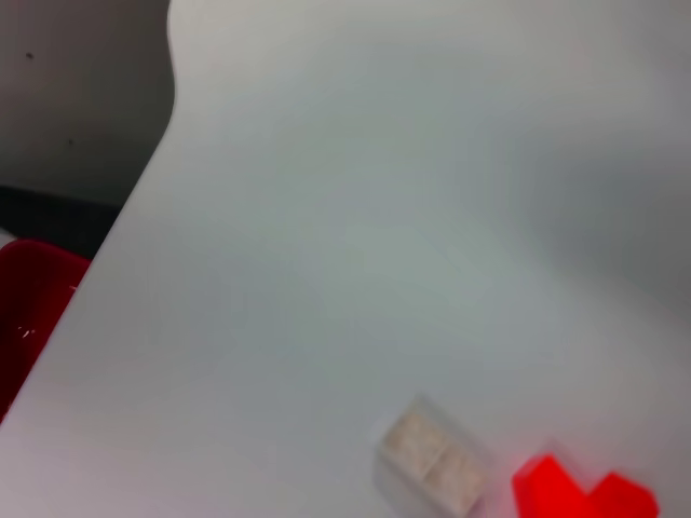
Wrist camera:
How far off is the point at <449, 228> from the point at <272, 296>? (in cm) around 6.6 centimetres
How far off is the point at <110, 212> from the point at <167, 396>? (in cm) around 82.9 centimetres
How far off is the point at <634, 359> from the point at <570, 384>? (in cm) around 2.4 centimetres
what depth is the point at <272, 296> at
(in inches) around 8.4 inches
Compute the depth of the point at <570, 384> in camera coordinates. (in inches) around 8.4 inches
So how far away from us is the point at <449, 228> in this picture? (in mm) around 228 millimetres
